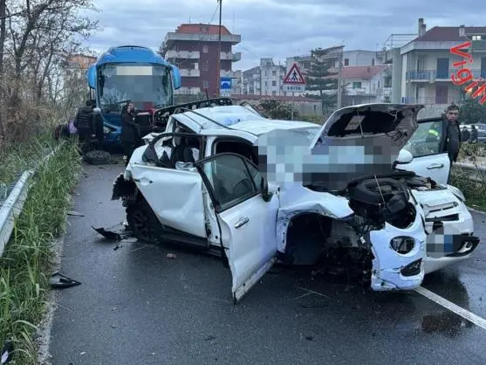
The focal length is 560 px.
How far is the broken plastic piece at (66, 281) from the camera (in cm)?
570.7
